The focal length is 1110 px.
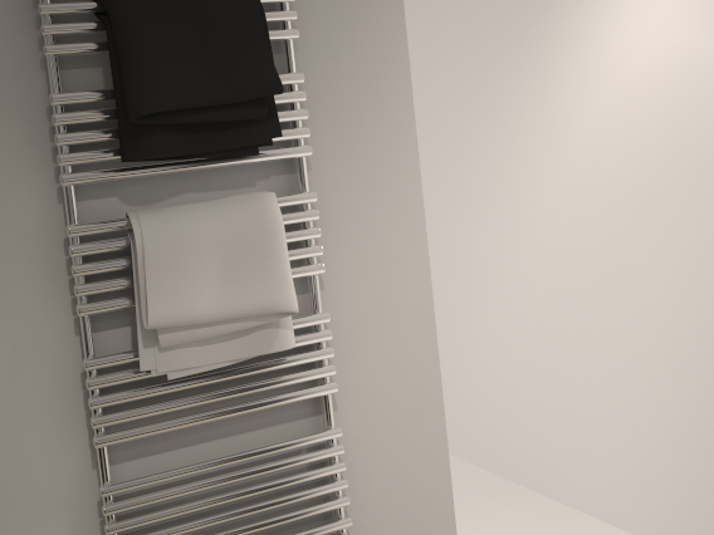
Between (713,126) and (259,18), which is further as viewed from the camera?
(713,126)

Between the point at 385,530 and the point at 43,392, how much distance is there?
760 millimetres

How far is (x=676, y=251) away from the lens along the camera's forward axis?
352 cm

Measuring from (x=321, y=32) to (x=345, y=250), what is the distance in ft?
1.42

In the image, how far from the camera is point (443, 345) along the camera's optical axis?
4.96 m

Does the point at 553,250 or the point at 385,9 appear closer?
the point at 385,9

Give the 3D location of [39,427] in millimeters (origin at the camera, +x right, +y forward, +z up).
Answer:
(-552, 1973, -278)

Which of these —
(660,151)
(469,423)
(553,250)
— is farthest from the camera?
(469,423)

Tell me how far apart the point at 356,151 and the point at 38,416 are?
2.54 feet

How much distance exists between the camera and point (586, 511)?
13.8 feet

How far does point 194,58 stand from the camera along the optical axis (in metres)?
1.92

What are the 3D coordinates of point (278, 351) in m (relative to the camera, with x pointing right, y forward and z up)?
(-0.15, 2.08, -0.15)

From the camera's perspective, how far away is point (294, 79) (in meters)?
2.08

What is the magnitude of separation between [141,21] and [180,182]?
0.32 metres

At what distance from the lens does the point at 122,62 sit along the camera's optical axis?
6.10ft

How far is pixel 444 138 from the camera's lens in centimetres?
467

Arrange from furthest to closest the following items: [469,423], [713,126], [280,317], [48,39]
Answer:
[469,423]
[713,126]
[280,317]
[48,39]

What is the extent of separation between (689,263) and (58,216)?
2183 mm

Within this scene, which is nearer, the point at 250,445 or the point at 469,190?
the point at 250,445

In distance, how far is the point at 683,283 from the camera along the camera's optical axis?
138 inches

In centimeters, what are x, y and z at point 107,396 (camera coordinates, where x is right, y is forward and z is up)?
(-44, 198, -22)

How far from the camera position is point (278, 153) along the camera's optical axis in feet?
6.83

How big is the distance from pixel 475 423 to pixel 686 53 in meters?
2.05
